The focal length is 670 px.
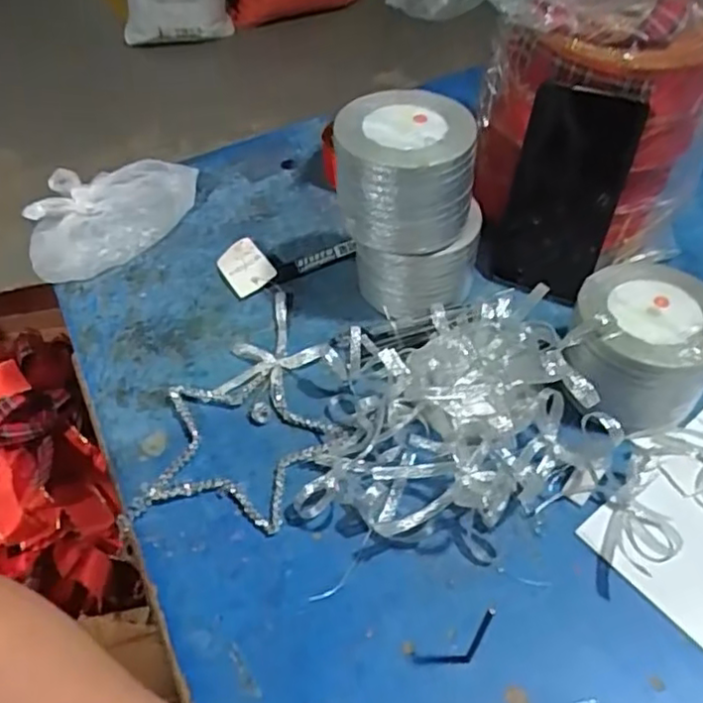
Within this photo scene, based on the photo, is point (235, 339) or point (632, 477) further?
point (235, 339)

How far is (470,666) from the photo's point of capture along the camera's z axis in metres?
0.383

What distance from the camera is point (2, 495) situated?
75.3cm

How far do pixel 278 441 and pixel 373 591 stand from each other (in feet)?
0.396

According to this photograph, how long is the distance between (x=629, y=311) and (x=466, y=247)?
12.1cm

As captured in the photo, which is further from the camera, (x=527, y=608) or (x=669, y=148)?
(x=669, y=148)

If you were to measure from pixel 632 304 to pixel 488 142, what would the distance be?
21.3cm

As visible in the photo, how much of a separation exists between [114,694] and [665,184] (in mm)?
509

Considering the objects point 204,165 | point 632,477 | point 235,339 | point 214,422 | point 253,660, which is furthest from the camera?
point 204,165

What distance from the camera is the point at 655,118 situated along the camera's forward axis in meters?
0.471

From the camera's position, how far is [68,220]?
61.0 cm

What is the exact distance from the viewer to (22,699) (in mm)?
301

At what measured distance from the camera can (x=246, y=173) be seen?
67.2 centimetres

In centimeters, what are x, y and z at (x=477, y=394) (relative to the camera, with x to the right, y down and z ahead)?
(7.6, 2.5, 41.5)

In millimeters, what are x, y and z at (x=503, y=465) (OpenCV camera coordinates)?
(93, 70, 424)

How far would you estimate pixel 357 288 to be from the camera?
0.568 meters

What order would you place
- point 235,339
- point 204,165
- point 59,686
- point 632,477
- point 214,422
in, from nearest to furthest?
point 59,686
point 632,477
point 214,422
point 235,339
point 204,165

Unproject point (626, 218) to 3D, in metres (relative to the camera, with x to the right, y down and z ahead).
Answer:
(0.221, -0.108, 0.544)

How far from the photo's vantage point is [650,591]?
40.6 centimetres

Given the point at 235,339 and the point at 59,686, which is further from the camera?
the point at 235,339

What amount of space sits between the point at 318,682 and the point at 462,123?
0.351 meters

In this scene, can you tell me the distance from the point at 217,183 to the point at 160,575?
1.283 ft

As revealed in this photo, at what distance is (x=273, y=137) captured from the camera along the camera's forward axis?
2.335ft
